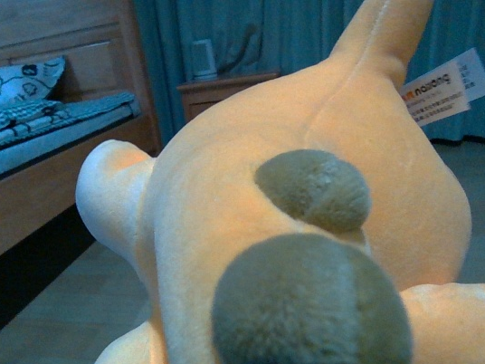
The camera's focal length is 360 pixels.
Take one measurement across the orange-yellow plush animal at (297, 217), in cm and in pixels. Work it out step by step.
Actual size: about 14.8 cm
Edges: (82, 217), (470, 217)
Size in the image = 470 - 82 = 388 px
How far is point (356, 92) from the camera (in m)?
0.122
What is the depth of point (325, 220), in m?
0.070
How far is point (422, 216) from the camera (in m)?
0.114
